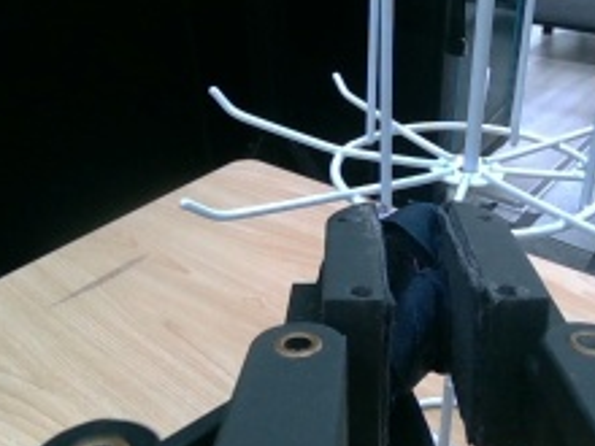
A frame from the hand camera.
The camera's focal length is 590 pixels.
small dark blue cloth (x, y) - <415, 306>
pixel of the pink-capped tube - not in the image
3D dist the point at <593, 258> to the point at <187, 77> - 47 inches
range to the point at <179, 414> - 15 inches
